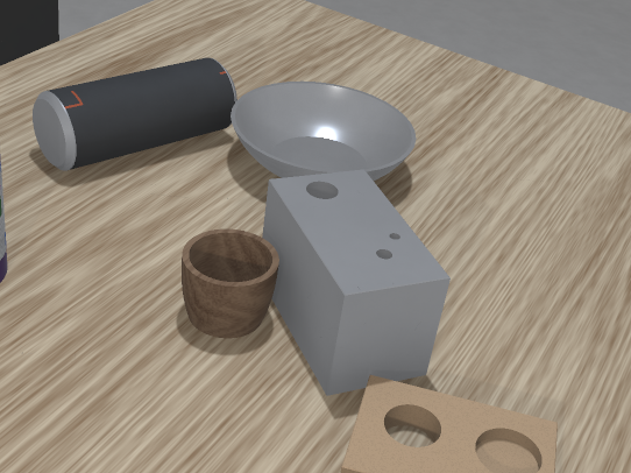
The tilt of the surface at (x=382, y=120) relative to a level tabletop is 56 deg.
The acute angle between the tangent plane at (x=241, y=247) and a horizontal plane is 88 deg.
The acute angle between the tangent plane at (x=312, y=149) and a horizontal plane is 0 deg.
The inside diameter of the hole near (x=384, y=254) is 0.009 meters.
